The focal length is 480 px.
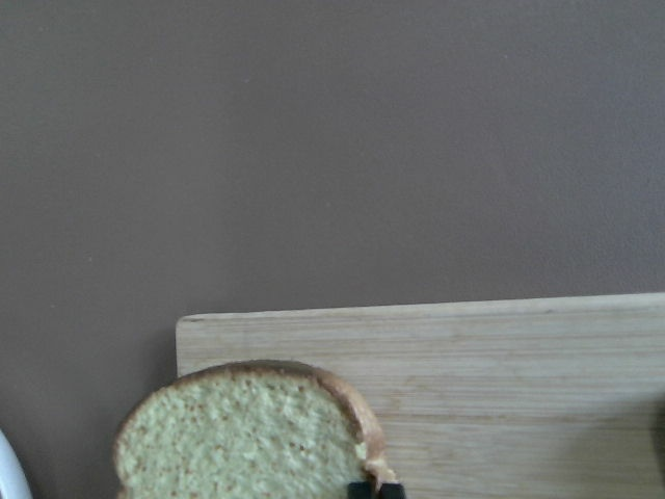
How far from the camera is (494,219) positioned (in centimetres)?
18.7

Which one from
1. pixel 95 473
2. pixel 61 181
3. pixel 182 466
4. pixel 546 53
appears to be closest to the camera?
pixel 182 466

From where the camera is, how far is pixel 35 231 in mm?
246

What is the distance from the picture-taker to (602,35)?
0.182 metres

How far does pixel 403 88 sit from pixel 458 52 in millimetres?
26

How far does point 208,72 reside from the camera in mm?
227

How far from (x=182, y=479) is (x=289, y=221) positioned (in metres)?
0.106

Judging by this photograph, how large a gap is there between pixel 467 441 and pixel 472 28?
0.160 metres

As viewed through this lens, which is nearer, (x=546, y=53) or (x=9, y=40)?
(x=546, y=53)

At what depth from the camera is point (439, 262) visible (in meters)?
0.191

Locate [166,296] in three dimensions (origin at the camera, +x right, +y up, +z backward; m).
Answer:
(-0.077, -0.023, -0.222)

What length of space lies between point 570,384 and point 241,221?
0.145 metres

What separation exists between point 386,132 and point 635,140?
0.093 metres

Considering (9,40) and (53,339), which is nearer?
(53,339)

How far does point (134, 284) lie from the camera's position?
22.8 cm

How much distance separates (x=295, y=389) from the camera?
0.517 feet

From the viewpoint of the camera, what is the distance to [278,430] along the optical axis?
0.158 metres

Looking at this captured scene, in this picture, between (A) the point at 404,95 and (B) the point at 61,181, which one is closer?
(A) the point at 404,95

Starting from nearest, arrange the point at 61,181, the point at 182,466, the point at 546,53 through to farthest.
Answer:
the point at 182,466 → the point at 546,53 → the point at 61,181

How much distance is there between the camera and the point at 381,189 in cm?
20.0

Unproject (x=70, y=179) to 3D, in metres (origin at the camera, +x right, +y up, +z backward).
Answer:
(-0.133, 0.035, -0.243)

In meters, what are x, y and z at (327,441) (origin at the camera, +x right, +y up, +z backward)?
(-0.002, -0.062, -0.154)

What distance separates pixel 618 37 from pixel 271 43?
14.2cm
